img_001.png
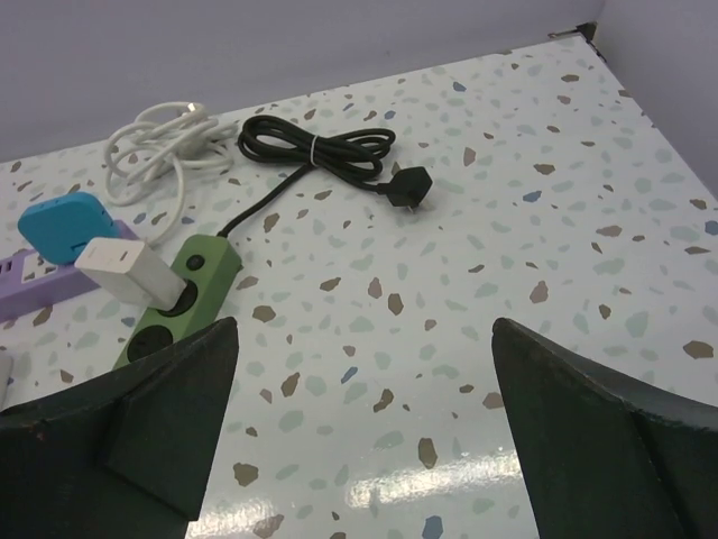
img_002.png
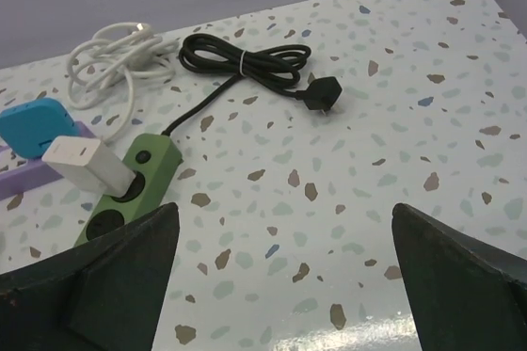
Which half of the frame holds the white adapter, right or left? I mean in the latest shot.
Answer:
left
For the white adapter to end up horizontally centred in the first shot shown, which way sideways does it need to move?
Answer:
right
